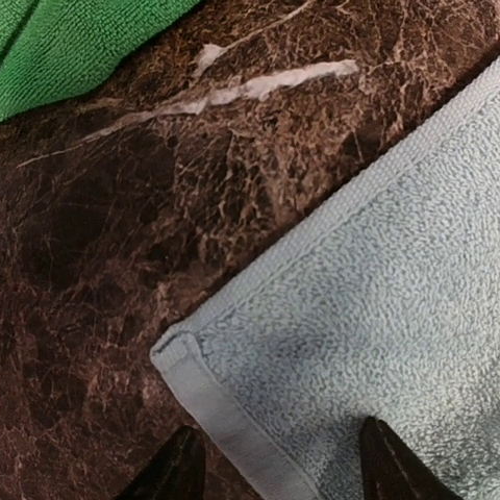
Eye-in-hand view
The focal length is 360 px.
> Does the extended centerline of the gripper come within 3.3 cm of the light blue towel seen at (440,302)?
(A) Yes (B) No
(B) No
